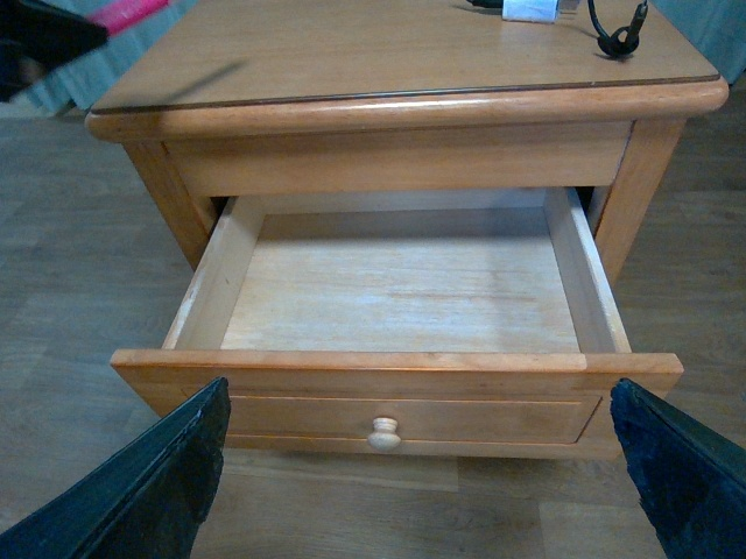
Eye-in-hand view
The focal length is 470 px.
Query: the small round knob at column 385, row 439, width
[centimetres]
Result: 2.2 cm.
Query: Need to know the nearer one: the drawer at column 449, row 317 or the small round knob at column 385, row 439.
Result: The small round knob.
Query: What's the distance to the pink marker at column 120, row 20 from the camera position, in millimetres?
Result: 276 mm.
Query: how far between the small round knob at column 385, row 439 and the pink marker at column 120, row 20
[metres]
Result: 0.317 m.
